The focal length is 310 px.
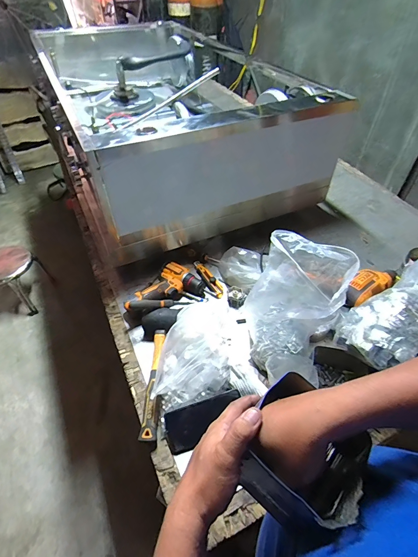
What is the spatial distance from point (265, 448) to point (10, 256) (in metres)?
1.887

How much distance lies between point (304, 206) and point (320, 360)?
2.424 feet

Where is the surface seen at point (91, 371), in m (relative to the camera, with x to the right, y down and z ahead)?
(-0.587, 0.463, 1.556)

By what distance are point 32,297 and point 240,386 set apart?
1611 mm

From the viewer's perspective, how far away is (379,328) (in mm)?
646

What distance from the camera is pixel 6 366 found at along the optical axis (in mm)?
1501

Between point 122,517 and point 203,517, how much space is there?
3.762 feet

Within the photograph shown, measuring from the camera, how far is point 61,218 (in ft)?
7.237

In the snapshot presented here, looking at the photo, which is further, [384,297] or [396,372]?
[384,297]

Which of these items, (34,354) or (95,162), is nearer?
(95,162)

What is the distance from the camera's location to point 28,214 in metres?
2.370

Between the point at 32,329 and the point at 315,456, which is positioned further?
the point at 32,329

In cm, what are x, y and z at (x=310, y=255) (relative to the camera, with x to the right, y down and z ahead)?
(21.4, -4.9, 65.9)

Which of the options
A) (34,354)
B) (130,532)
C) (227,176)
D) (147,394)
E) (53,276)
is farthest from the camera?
(53,276)

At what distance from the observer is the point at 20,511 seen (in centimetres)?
117.2

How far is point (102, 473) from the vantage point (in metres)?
1.273

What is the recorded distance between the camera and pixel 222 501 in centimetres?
29.7

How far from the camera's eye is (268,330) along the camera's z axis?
0.797 m

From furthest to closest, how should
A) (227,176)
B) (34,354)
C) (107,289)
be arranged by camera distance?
(34,354), (227,176), (107,289)

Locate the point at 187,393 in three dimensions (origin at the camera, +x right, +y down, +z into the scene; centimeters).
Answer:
(-4.8, 25.4, 68.6)

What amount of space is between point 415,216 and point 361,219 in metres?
0.206

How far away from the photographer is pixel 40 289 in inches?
74.88

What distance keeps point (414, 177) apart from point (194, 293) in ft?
6.909
